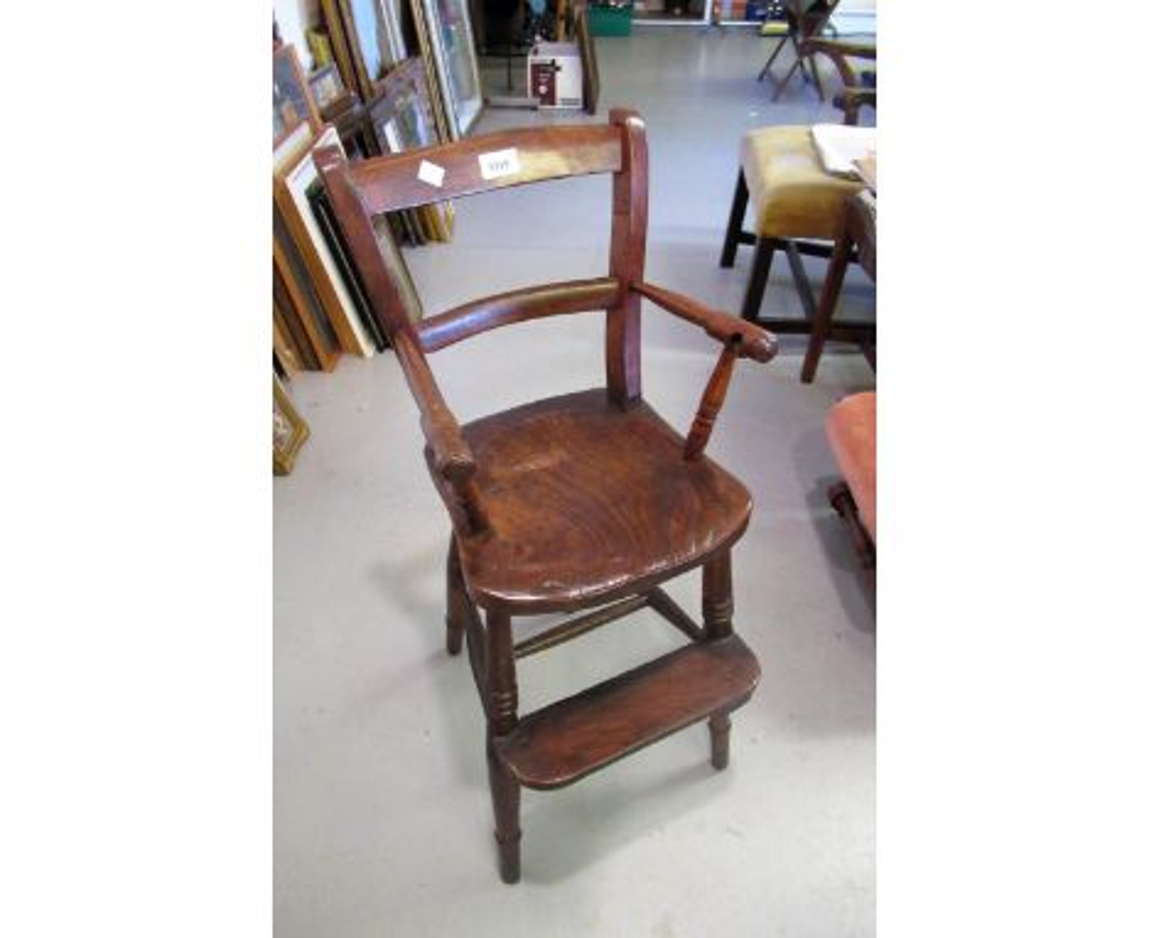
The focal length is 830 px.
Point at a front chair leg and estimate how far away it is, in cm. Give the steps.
Location: (499, 728)
Endpoints: (497, 612), (509, 882)
Size in pixels = sqrt((509 - 497)^2 + (882 - 612)^2) = 270 px
Physical size ≈ 32.8 cm
Depth = focal length * physical size / size in pixels = 830 * 32.8 / 270 = 100.8 cm
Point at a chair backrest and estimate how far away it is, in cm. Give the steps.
Location: (492, 175)
Endpoints: (340, 222), (644, 244)
Size in pixels = sqrt((644 - 340)^2 + (244 - 222)^2) = 305 px
Physical size ≈ 37.3 cm
Depth = focal length * physical size / size in pixels = 830 * 37.3 / 305 = 101.5 cm
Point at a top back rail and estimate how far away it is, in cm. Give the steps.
Location: (484, 165)
Endpoints: (354, 185), (619, 143)
Size in pixels = sqrt((619 - 354)^2 + (185 - 143)^2) = 268 px
Physical size ≈ 32.4 cm
Depth = focal length * physical size / size in pixels = 830 * 32.4 / 268 = 100.3 cm
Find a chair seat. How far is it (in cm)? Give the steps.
Location: (590, 504)
Endpoints: (460, 538), (747, 492)
Size in pixels = sqrt((747 - 460)^2 + (538 - 492)^2) = 291 px
Physical size ≈ 35.3 cm
Depth = focal length * physical size / size in pixels = 830 * 35.3 / 291 = 100.7 cm
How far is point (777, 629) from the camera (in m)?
1.423
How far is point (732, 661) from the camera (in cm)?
109.8
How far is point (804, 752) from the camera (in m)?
1.250
